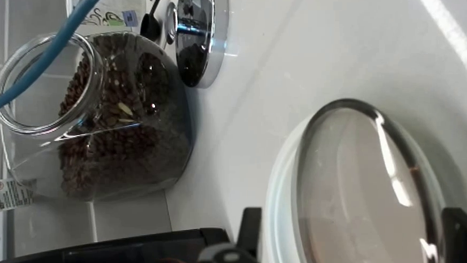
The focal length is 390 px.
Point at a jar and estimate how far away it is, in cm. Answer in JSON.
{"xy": [104, 149], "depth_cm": 43.9}
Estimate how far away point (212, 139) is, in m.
0.438
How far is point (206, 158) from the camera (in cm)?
45.3
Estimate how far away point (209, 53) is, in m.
0.400
